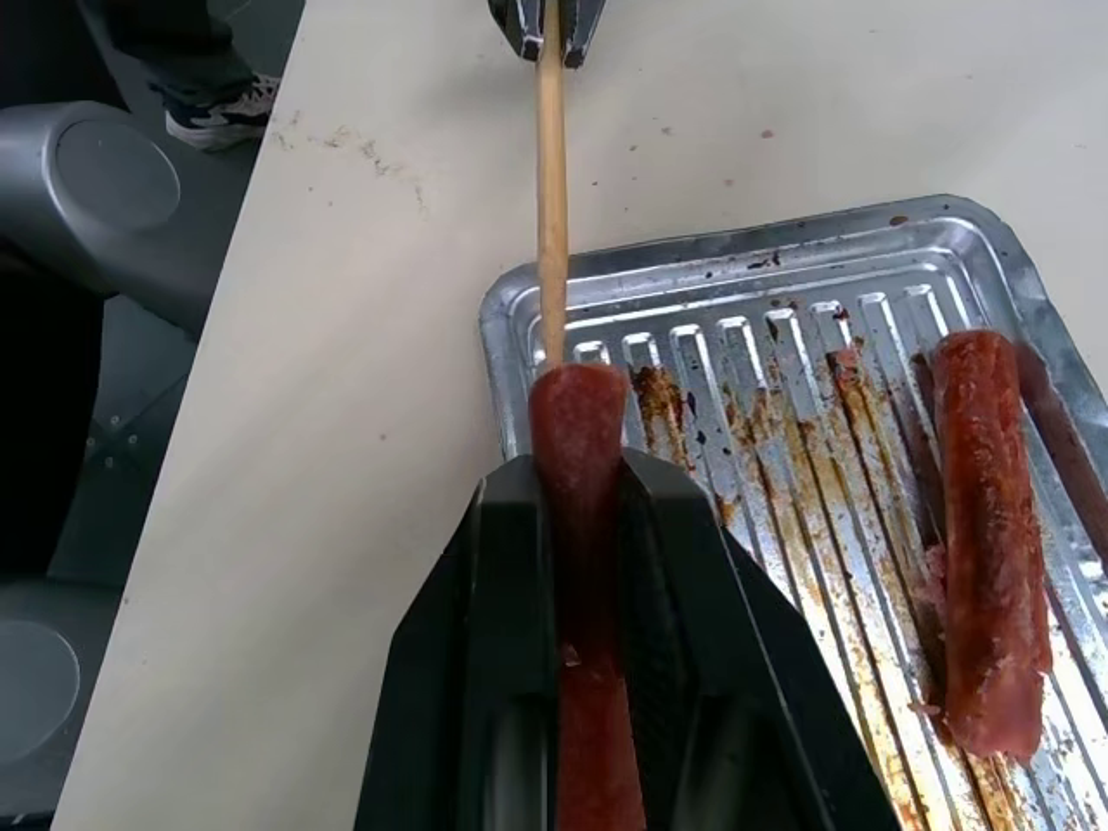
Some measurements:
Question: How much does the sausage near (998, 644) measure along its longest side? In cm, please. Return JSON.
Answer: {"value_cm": 10}

